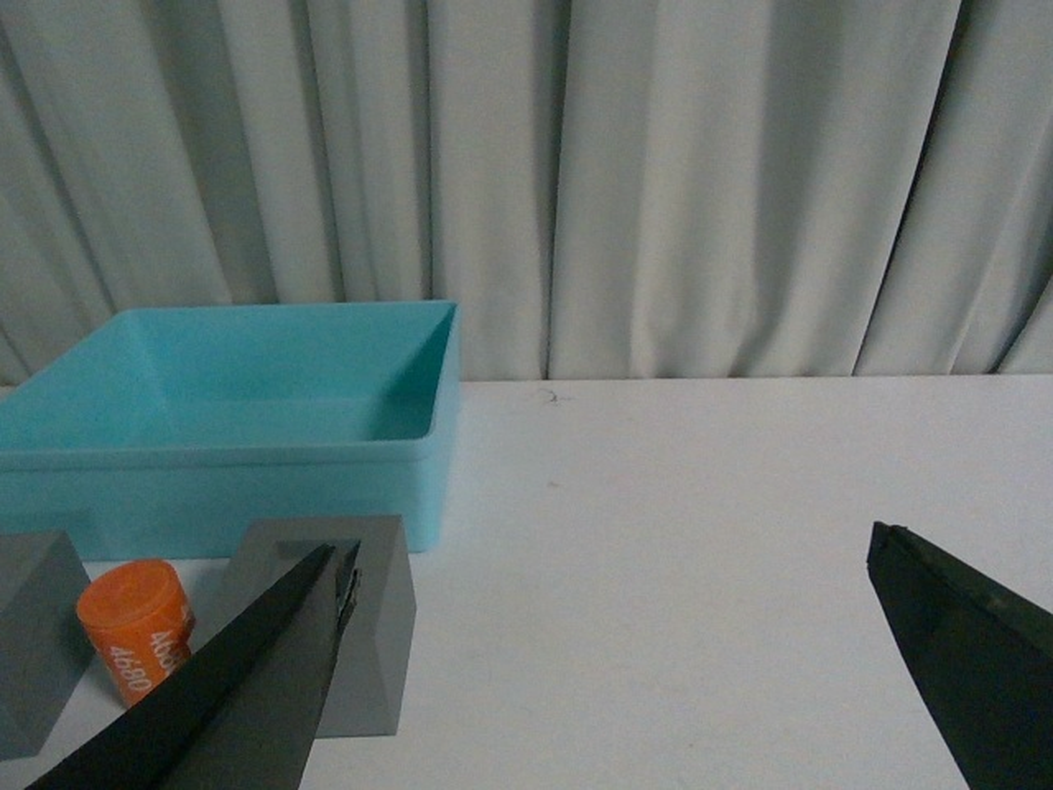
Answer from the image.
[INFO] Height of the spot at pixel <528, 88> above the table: 0.286 meters
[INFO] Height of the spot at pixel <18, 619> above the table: 0.071 meters
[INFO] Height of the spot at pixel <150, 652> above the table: 0.060 meters
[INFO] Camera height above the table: 0.342 meters
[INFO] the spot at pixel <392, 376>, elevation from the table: 0.029 meters
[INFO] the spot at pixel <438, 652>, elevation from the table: 0.000 meters
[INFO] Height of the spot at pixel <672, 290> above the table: 0.100 meters
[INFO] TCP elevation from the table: 0.271 meters
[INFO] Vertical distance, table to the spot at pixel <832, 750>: 0.000 meters
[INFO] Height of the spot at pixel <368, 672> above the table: 0.059 meters
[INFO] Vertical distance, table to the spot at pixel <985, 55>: 0.308 meters
